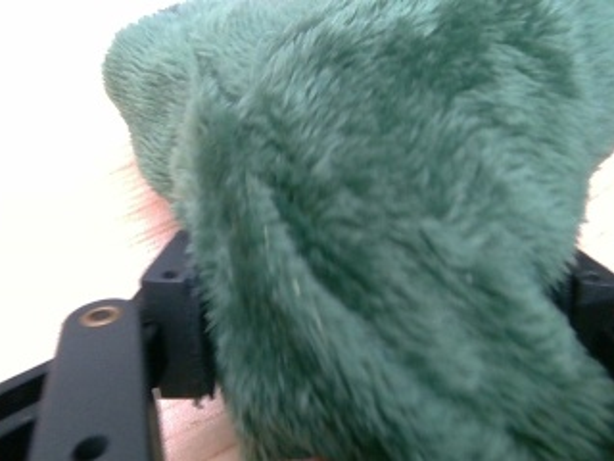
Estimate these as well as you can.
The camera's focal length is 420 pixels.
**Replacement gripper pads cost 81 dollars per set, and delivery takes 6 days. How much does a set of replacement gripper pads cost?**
A set of replacement gripper pads costs 81 dollars.

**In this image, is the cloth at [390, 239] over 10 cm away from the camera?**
no

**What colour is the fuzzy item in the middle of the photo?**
The fuzzy item is green.

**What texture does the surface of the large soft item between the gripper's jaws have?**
It has a fluffy, plush texture with short fibres.

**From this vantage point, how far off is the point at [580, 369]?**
roughly 6.0 cm

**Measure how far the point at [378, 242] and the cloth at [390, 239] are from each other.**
roughly 0.2 cm

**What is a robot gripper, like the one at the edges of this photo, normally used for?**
It is normally used for grasping and holding objects.

